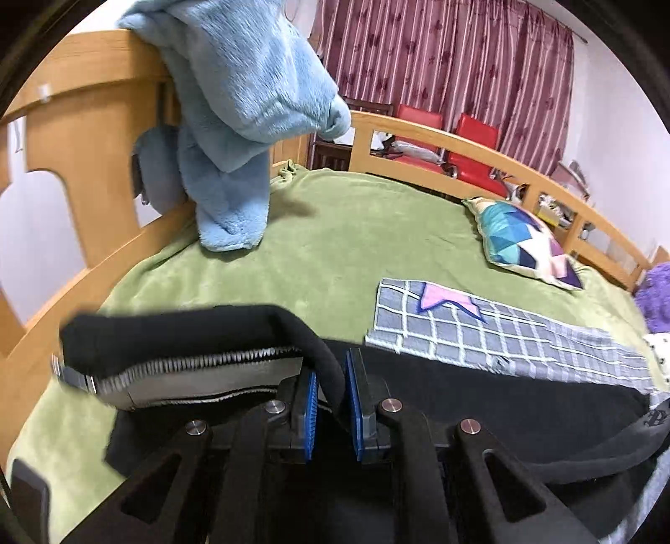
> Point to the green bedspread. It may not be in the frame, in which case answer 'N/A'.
[335, 226]
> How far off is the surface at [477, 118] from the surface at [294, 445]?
92.1 inches
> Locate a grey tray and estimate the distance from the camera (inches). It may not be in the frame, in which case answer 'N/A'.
N/A
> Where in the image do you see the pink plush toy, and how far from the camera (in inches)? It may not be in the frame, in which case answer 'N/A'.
N/A
